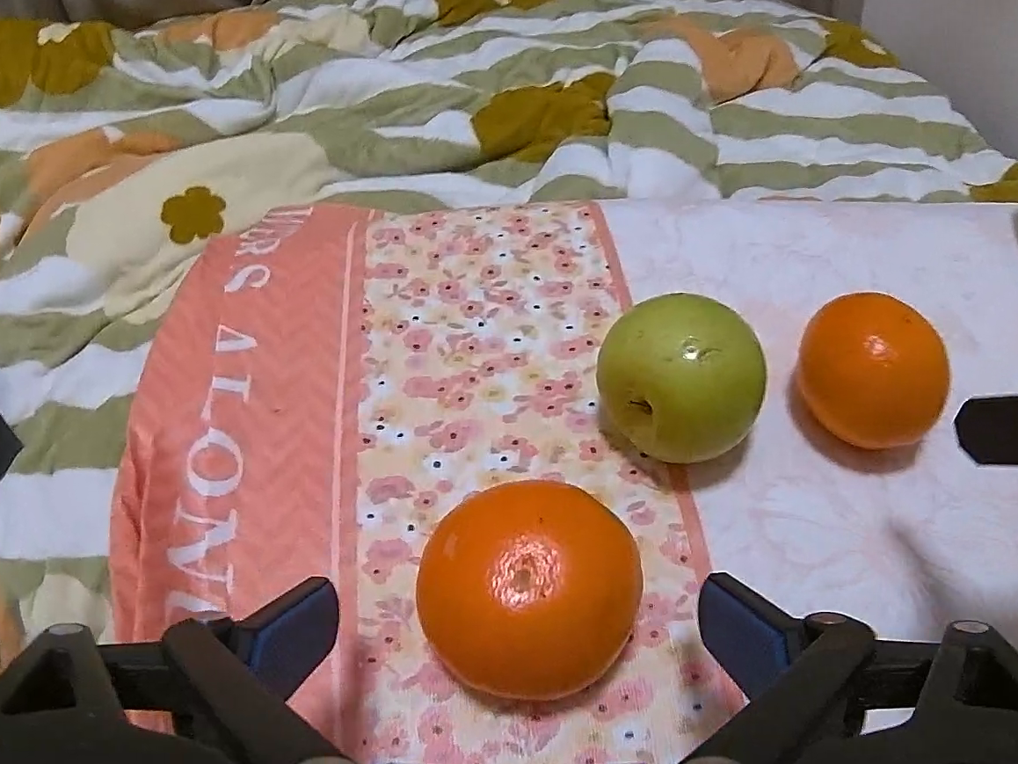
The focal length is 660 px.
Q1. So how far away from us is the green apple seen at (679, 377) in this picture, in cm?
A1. 18.5 cm

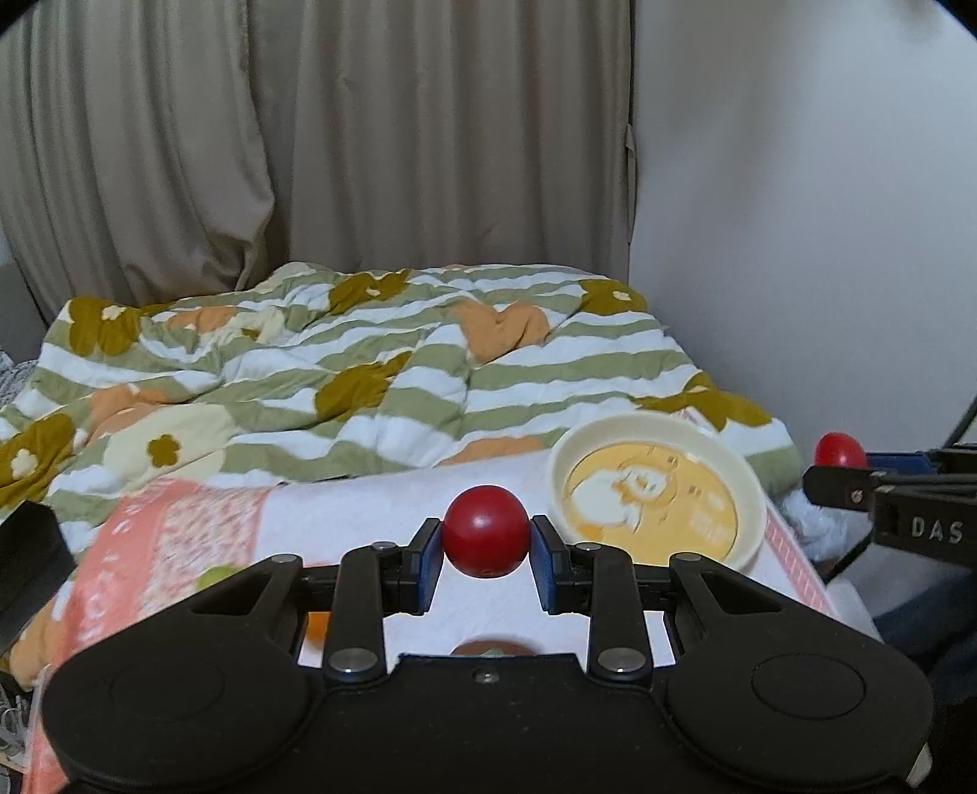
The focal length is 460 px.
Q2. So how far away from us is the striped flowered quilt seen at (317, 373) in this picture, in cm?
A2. 84.1 cm

